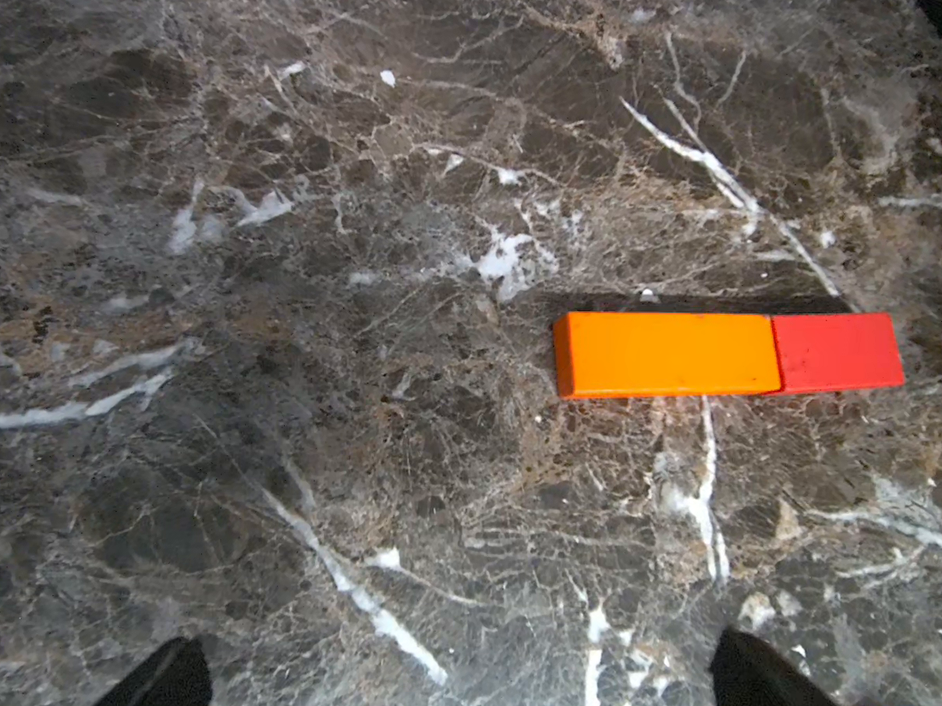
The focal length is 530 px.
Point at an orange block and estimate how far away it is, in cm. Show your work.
Location: (618, 352)
Edge pixels: (665, 313), (668, 395)
Size in the image = √((668 - 665)² + (395 - 313)²) = 82 px
True size ≈ 3.0 cm
Depth = focal length · true size / size in the image = 530 · 3.0 / 82 = 19.4 cm
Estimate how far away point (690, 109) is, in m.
0.243
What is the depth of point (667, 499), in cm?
20.3
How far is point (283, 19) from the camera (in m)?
0.207
